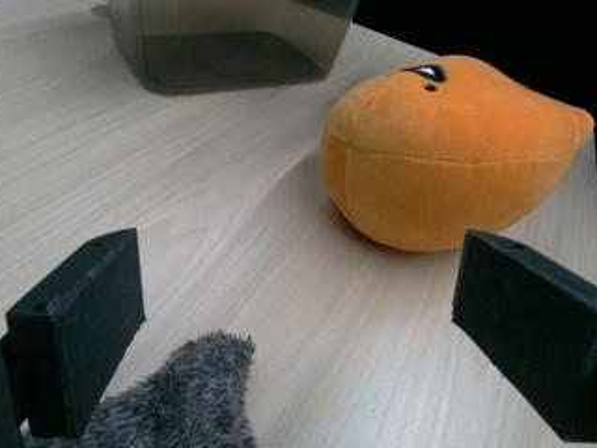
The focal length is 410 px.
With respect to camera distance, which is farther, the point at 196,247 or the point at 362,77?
the point at 362,77

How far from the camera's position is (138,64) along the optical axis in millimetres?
315

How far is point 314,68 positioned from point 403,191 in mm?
234

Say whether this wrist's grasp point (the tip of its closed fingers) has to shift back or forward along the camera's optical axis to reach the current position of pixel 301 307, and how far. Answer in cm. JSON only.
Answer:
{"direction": "forward", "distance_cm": 10.2}

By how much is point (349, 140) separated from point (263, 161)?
10.3cm

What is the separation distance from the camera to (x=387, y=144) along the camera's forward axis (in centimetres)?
20.1

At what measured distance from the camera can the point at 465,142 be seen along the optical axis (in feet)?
0.638

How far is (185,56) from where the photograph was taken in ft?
1.034

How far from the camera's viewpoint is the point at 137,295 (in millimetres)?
96

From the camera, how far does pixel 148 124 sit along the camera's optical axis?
0.983ft

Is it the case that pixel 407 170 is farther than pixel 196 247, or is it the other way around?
pixel 196 247

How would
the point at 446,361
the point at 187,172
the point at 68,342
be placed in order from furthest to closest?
1. the point at 187,172
2. the point at 446,361
3. the point at 68,342

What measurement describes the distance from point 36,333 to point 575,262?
0.333 m

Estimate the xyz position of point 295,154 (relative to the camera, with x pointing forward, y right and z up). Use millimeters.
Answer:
(315, -3, 54)

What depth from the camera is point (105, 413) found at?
14.0 centimetres

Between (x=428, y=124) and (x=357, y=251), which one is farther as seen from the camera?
(x=357, y=251)

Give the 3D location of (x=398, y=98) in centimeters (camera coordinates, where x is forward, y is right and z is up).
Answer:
(20.0, 4.8, 6.1)

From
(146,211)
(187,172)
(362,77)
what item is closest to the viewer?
(146,211)

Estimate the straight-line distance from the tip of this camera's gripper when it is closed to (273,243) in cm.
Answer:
13.1

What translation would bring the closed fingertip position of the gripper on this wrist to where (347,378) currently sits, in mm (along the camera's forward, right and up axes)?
(80, 23, -65)

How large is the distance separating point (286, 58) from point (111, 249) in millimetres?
327

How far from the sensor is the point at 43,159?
9.76 inches

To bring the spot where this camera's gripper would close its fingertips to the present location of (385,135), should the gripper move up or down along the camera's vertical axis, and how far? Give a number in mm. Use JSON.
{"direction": "up", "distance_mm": 50}

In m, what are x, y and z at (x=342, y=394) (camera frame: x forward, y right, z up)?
(0.187, 0.020, -0.078)

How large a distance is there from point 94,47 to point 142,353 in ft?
1.048

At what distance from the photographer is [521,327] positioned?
8.1 centimetres

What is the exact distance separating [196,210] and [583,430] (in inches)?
8.41
